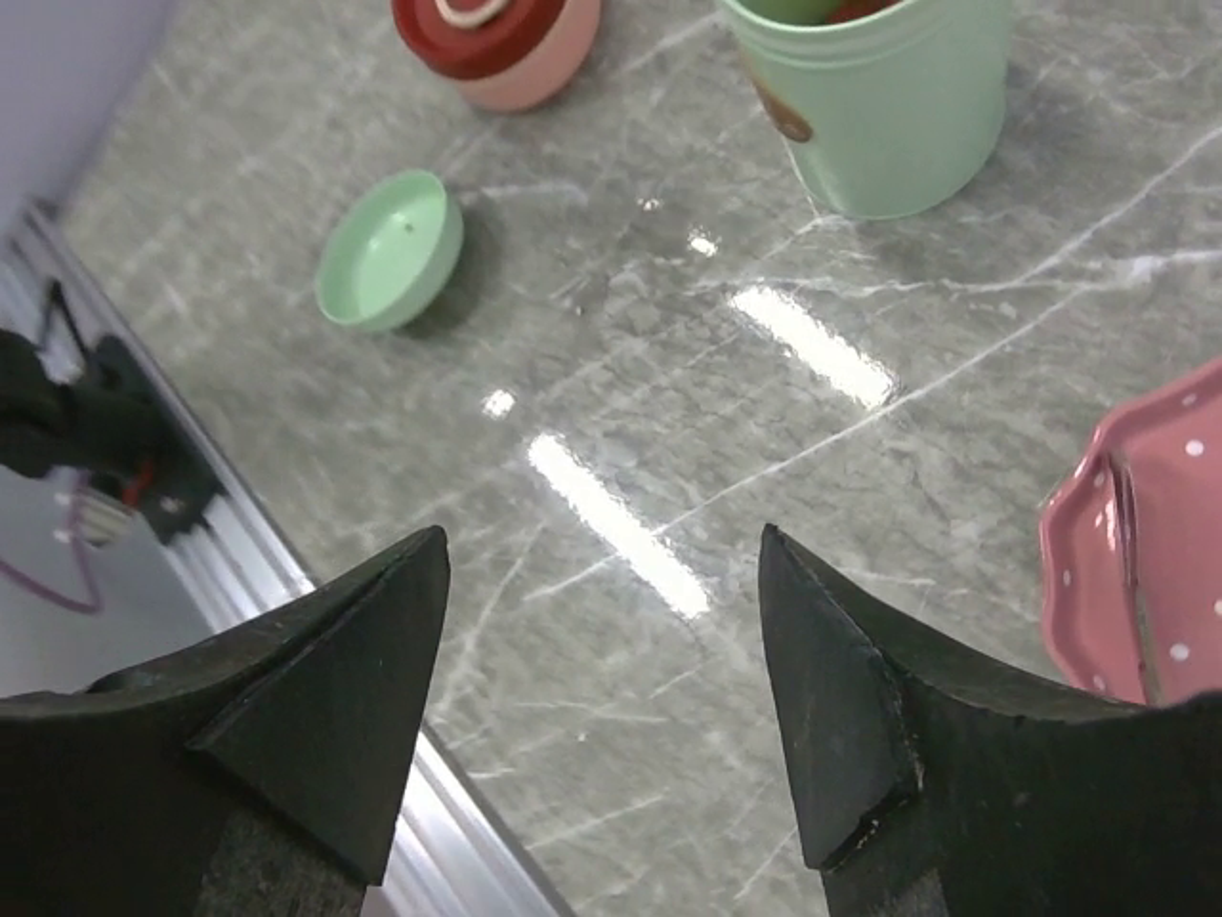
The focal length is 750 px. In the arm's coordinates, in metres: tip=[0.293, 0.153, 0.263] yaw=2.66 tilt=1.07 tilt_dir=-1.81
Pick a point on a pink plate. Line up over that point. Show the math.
Pink plate: pixel (1186, 478)
Where the gripper would land: (824, 556)
Gap right in the image ≈ 0.153 m
Gap up in the image ≈ 0.031 m
Image right, in the arm's axes = (cos(yaw), sin(yaw)) = (cos(2.66), sin(2.66)) = (-0.886, 0.463)
Image up, in the arm's axes = (-sin(yaw), cos(yaw)) = (-0.463, -0.886)
Move = gap right × image right + gap up × image up = 0.153 × (-0.886, 0.463) + 0.031 × (-0.463, -0.886) = (-0.150, 0.043) m
New position = tip + move = (0.293, 0.153) + (-0.150, 0.043) = (0.143, 0.196) m
Length of the move = √((-0.150)² + 0.043²) = 0.156 m
Already lined up (within 0.02 m)? 0.156 ≥ 0.02, so no
